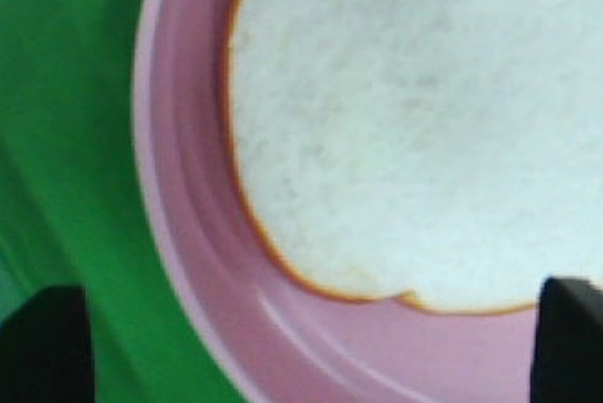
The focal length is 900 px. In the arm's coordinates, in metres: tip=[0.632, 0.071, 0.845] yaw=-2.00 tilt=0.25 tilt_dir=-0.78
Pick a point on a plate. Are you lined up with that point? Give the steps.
Plate: pixel (405, 400)
Where the gripper would land: (269, 200)
Error right in the image: about 0.034 m
Error up in the image: about -0.054 m
Image right, in the arm's axes = (cos(yaw), sin(yaw)) = (cos(-2.00), sin(-2.00)) = (-0.416, -0.909)
Image up, in the arm's axes = (-sin(yaw), cos(yaw)) = (0.909, -0.416)
Move = error right * image right + error up * image up = 0.034 * (-0.416, -0.909) + (-0.054) * (0.909, -0.416) = (-0.063, -0.008) m
Target = tip + move = (0.632, 0.071) + (-0.063, -0.008) = (0.569, 0.063) m
Length of the move = sqrt((-0.063)^2 + (-0.008)^2) = 0.064 m
Lined up (within 0.02 m)? 0.064 >= 0.02, so no
